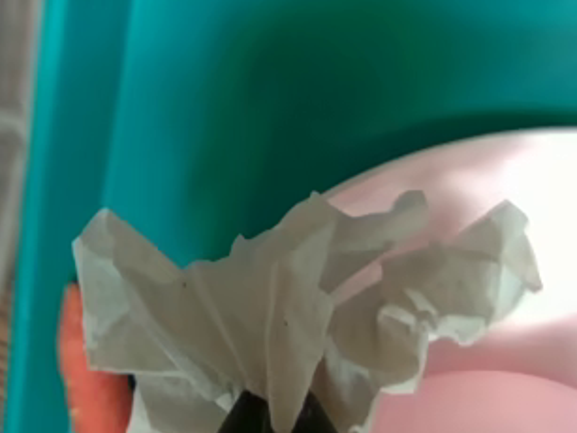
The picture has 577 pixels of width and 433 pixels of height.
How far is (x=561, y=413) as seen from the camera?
0.155 m

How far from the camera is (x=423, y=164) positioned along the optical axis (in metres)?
0.138

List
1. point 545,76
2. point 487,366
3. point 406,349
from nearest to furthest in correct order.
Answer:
1. point 406,349
2. point 545,76
3. point 487,366

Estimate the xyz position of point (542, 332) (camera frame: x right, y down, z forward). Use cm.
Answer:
(6.4, 2.9, 15.6)

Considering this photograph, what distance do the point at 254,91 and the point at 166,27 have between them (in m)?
0.027

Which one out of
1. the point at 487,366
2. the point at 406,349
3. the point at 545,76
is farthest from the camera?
the point at 487,366

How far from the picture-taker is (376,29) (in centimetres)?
14.2

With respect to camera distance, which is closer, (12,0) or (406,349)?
(406,349)

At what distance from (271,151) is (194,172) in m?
0.022

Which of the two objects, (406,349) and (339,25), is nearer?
(406,349)

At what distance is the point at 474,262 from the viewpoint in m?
0.122

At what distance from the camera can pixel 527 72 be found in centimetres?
14.1

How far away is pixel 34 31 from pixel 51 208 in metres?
0.045

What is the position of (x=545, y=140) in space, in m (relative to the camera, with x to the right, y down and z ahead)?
(0.054, -0.016, 0.127)

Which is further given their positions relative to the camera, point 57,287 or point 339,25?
point 57,287

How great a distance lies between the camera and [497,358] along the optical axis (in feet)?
0.524

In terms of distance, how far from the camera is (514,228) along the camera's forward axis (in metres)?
0.126

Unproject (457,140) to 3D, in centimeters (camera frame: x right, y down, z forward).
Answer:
(4.1, -1.9, 14.8)

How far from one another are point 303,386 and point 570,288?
0.089 metres

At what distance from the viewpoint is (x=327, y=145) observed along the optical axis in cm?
15.4

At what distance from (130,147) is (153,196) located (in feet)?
0.048

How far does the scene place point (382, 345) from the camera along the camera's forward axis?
0.114 meters

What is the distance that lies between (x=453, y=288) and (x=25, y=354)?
0.125m
